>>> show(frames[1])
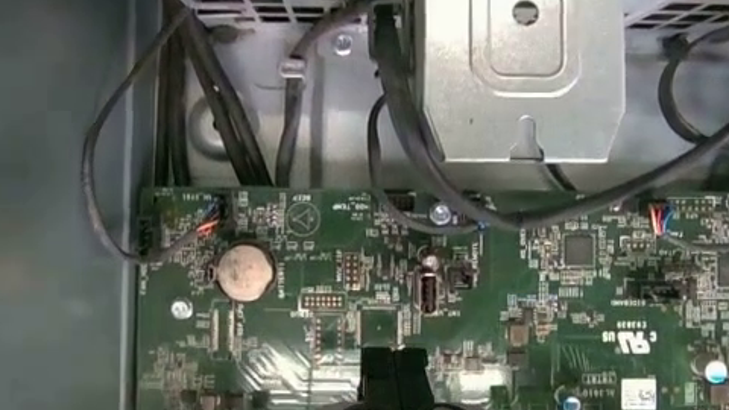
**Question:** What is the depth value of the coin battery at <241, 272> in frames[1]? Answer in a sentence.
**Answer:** I'd estimate 0.214 m.

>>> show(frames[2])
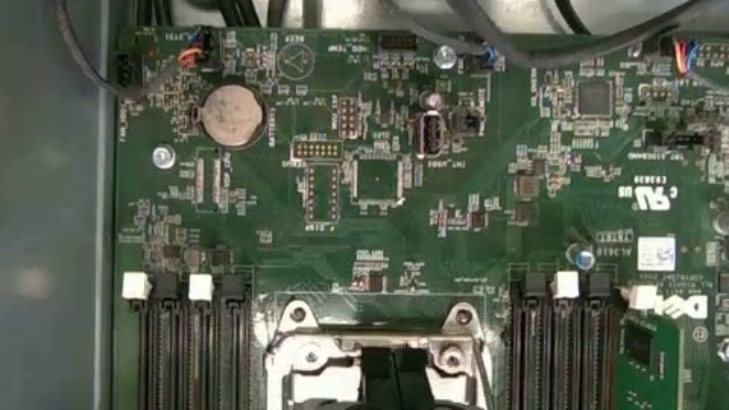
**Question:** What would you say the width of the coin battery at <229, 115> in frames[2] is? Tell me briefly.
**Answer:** The coin battery at <229, 115> in frames[2]: about 0.020 m.

